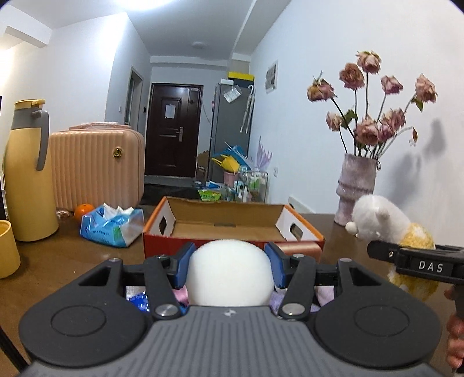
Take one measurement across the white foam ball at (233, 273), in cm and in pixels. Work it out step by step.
Actual size ≈ 4.5 cm
Endpoints: (187, 273), (272, 273)
Apparent size = 272 − 187 = 85 px
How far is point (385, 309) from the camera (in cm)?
4.9
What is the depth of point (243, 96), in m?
2.888
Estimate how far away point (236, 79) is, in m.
2.923
